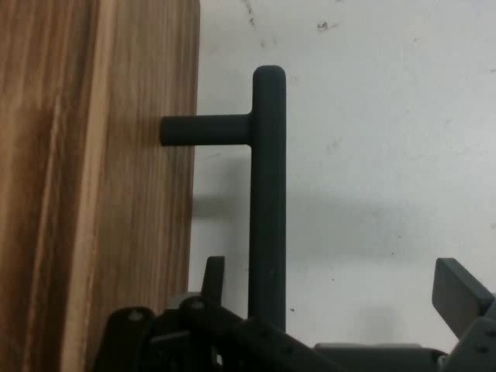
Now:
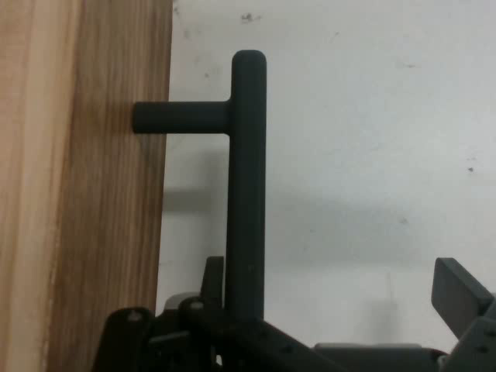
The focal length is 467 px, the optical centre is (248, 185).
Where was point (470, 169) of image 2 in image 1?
out of view
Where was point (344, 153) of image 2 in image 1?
[429, 157]
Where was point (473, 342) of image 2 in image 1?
on the gripper
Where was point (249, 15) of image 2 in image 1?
[326, 22]
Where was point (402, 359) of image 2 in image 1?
on the gripper
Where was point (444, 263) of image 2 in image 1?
on the gripper
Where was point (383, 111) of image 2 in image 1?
[468, 115]
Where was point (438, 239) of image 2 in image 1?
out of view
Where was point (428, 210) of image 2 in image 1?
out of view
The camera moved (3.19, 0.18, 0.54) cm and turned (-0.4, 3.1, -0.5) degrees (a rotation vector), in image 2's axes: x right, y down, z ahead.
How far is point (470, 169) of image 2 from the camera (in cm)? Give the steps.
In image 1: out of view, so can't triangulate
Estimated depth ≈ 24.5 cm
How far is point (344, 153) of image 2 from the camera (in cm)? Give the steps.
In image 1: (429, 157)
Lens distortion: small
With the camera's turn undone = (429, 157) rotated by (0.4, -3.1, 0.5) degrees = (401, 156)
Shift in x = 401 - 344 = 57 px
Pixels from centre = 401 - 248 = 153 px
Depth = (focal length × move right - pixels from centre × move ahead) / shift = (467 × 3.19 - 153 × 0.54) / 57 = (1489.73 - 82.62) / 57 = 1407.11 / 57 = 24.7 cm
